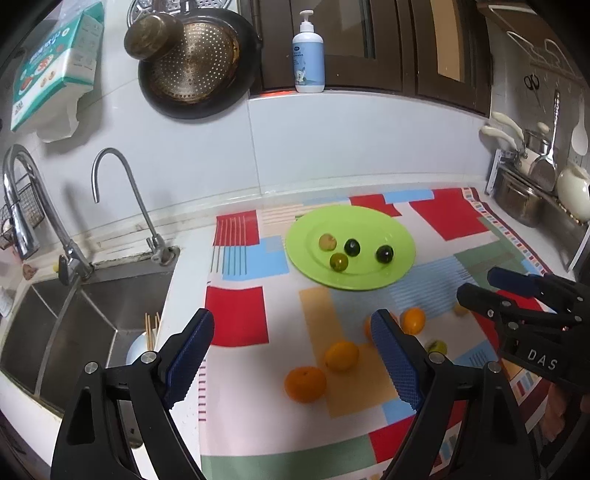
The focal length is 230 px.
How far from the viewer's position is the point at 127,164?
11.04 inches

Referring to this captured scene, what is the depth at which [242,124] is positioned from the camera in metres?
0.369

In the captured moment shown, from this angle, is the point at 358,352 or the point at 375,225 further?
the point at 375,225

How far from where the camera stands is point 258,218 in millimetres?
454

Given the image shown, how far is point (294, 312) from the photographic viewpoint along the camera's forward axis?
11.37 inches

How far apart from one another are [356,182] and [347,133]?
11.7cm

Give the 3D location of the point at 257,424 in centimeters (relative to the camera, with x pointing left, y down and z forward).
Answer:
(3.6, 17.7, 17.9)

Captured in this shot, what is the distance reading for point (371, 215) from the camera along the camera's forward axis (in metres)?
0.423

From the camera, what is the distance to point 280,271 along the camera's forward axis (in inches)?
13.79

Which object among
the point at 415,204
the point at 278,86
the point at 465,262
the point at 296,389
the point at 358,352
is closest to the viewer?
the point at 296,389

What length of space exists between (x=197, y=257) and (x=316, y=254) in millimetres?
218

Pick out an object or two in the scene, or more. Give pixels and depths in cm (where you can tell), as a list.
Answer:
- steel sink (74,317)
- strainer (195,66): 24.8 cm
- patterned cloth (236,317): 28.6 cm
- small green fruit (435,347)
- pump bottle (308,55): 30.0 cm
- lime-green plate (368,229): 40.4 cm

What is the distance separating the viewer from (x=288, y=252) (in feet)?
1.160

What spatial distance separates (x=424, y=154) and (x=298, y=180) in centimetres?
32.7

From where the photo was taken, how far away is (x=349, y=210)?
439 millimetres

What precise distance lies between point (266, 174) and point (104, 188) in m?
0.388

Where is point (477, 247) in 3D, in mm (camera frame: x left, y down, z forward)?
(-377, -5, 347)

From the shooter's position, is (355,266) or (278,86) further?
(278,86)
